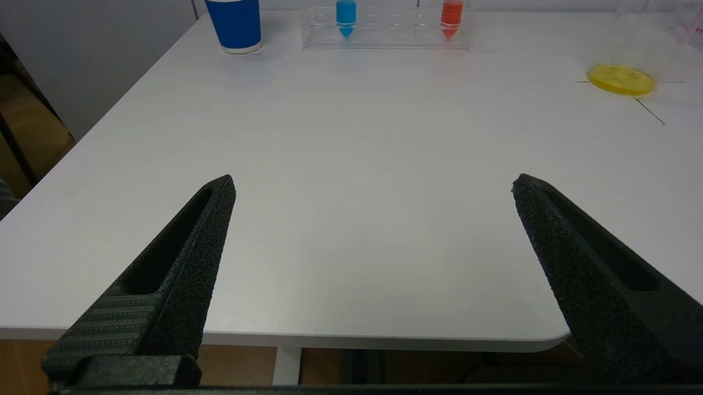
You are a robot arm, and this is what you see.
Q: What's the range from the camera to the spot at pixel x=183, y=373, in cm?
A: 6.0 centimeters
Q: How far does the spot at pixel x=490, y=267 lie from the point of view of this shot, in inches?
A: 9.7 inches
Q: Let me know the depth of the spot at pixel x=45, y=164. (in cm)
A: 156.7 centimeters
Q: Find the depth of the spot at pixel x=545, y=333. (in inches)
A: 8.3 inches
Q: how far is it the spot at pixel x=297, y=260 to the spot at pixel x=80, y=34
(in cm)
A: 79.2 centimeters
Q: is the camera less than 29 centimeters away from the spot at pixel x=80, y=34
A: no
